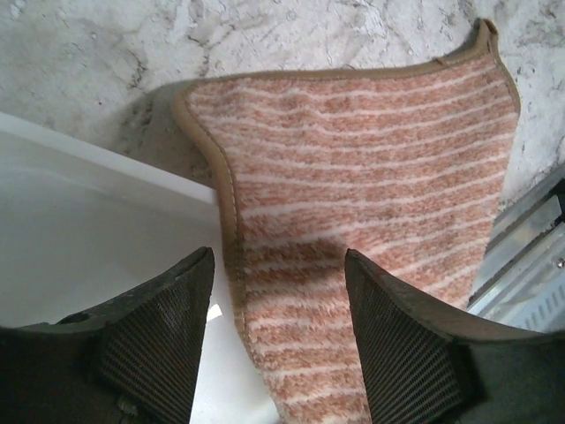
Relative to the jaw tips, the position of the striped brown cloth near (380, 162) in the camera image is higher.
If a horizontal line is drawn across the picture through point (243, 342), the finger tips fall above it.
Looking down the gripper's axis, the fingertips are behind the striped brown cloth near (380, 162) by 8.1 centimeters.
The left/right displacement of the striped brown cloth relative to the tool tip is 6.8 centimeters to the right.
